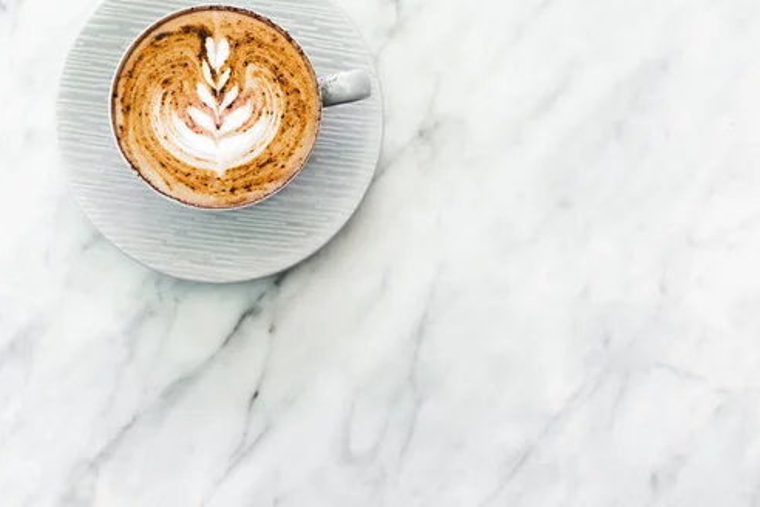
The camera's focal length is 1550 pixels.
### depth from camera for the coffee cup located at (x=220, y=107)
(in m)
Approximately 0.690 m.

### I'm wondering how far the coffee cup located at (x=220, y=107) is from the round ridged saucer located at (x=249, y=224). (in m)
approx 0.064 m

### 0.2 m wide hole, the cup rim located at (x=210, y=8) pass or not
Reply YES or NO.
YES

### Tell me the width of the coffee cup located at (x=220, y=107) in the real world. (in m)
Maybe 0.090 m.

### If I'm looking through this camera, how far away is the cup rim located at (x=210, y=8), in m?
The cup rim located at (x=210, y=8) sits about 0.682 m away.

